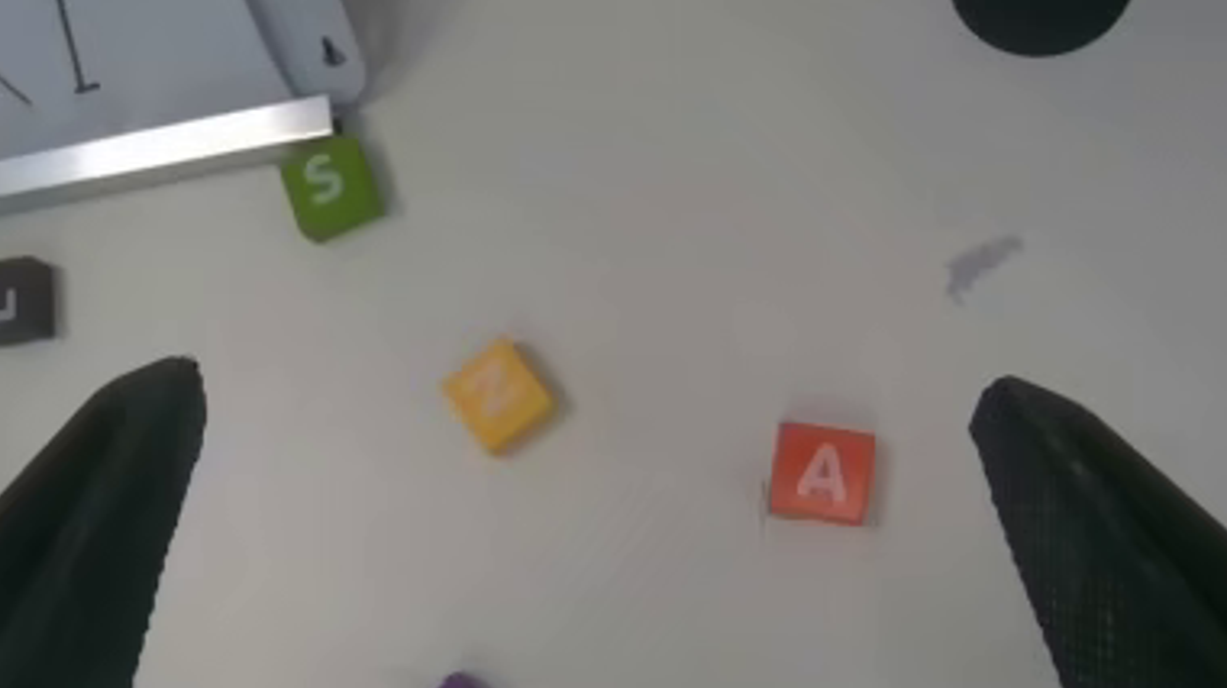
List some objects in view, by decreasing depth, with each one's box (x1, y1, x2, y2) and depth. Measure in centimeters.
1. green letter cube: [281, 136, 384, 242]; 37.8 cm
2. yellow letter cube: [442, 339, 555, 455]; 35.8 cm
3. red letter cube: [768, 423, 875, 526]; 33.6 cm

